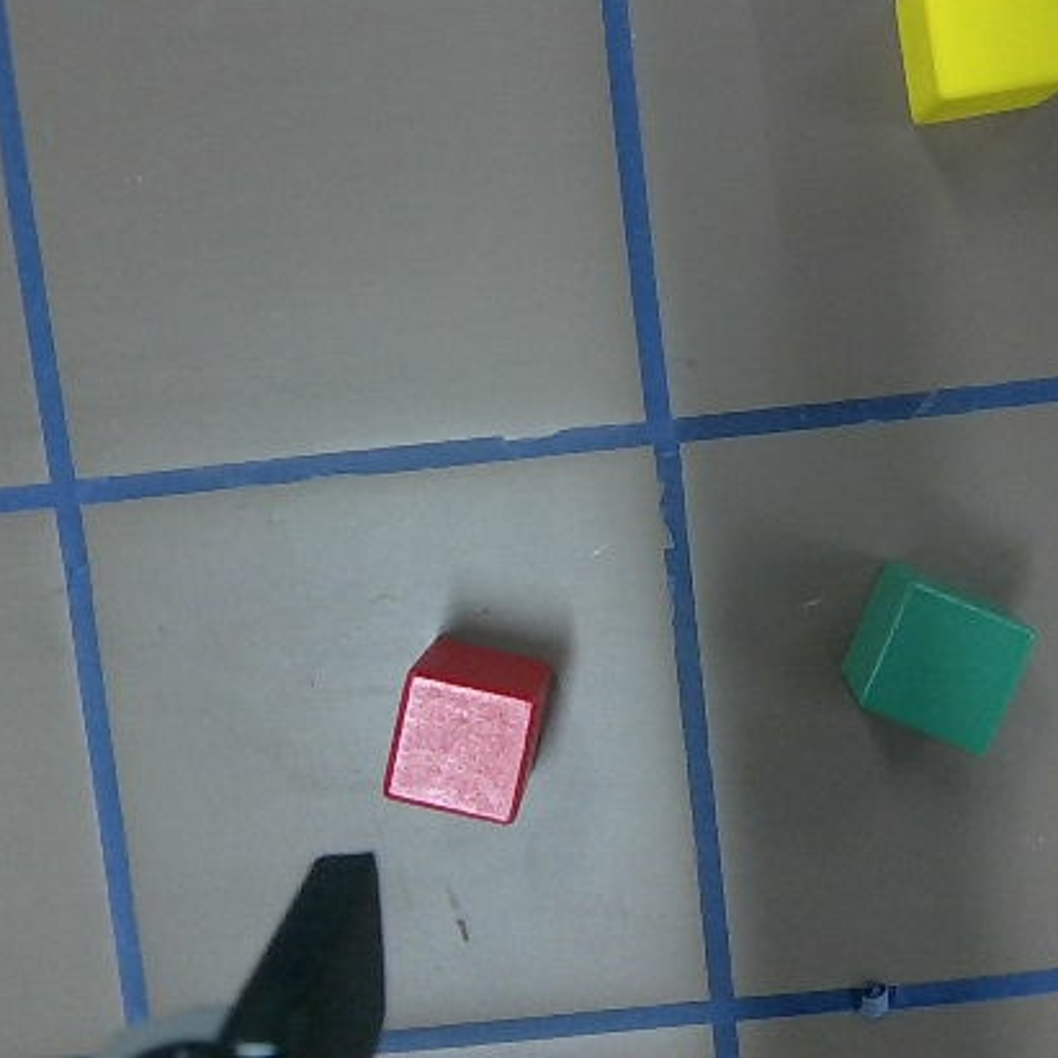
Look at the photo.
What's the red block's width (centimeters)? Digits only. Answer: 5.0
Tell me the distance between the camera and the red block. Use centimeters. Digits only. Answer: 42.9
